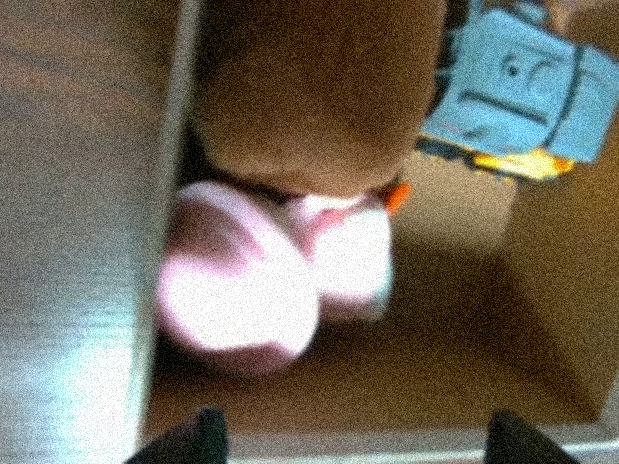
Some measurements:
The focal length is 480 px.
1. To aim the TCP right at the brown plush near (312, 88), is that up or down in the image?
up
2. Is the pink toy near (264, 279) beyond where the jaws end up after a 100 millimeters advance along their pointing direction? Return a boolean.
false
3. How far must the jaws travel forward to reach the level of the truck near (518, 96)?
roughly 104 millimeters
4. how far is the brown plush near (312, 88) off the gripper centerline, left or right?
left by 8 millimeters
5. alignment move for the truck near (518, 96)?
right by 61 millimeters; up by 52 millimeters
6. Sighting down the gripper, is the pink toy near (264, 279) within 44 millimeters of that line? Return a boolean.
true
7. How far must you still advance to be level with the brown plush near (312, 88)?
roughly 66 millimeters
